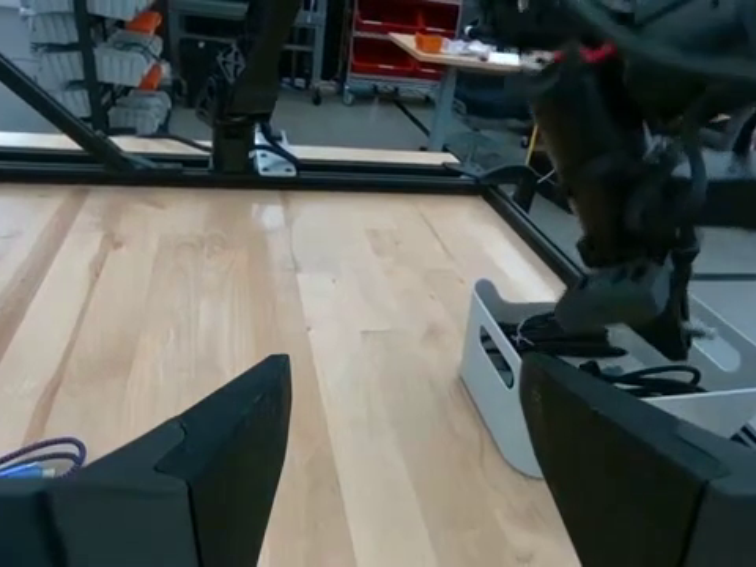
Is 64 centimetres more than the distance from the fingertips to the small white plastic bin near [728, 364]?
Yes
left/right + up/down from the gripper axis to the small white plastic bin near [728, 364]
27.3 centimetres to the right, then 13.5 centimetres down
